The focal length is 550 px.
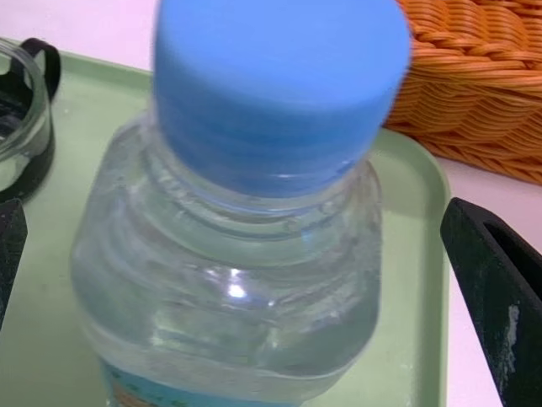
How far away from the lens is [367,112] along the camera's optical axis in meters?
0.066

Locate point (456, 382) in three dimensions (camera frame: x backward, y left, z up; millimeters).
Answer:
(-235, -76, -75)

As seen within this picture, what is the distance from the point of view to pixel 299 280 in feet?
0.300

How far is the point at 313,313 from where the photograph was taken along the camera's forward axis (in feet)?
0.316

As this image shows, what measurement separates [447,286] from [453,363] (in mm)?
34

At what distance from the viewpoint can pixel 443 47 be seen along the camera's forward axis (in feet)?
0.720

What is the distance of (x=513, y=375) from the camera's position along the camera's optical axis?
0.095 metres

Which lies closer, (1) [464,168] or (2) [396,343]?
(2) [396,343]

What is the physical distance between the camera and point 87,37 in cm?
31.7

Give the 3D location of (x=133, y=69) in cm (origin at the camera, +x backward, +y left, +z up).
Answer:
(-28.9, 7.4, 7.1)

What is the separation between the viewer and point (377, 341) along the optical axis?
237 millimetres

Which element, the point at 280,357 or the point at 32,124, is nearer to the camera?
the point at 280,357

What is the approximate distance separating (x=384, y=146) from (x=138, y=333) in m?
0.222

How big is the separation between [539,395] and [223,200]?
0.186 feet

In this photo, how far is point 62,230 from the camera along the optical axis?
0.776 ft

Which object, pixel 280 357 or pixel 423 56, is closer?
pixel 280 357

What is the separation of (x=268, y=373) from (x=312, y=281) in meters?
0.021

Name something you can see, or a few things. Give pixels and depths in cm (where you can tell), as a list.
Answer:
- handle (50, 60)
- bottle (231, 270): 8.7 cm
- blue cap (277, 60): 6.4 cm
